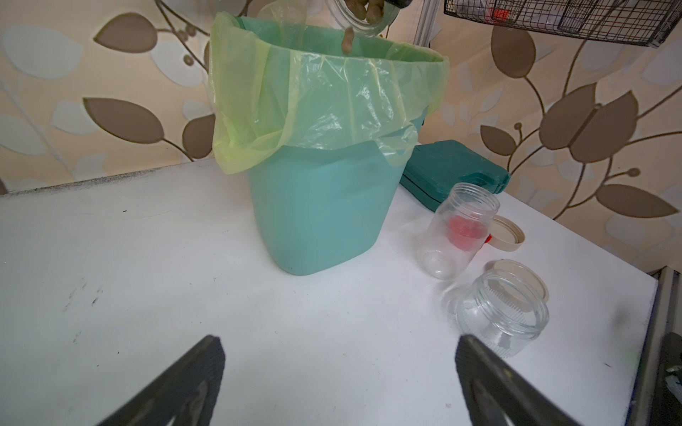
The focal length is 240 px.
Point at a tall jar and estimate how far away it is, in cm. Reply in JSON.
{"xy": [455, 235], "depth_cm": 32.2}
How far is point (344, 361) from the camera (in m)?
0.27
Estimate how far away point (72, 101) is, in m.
0.39
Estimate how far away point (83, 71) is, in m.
0.38
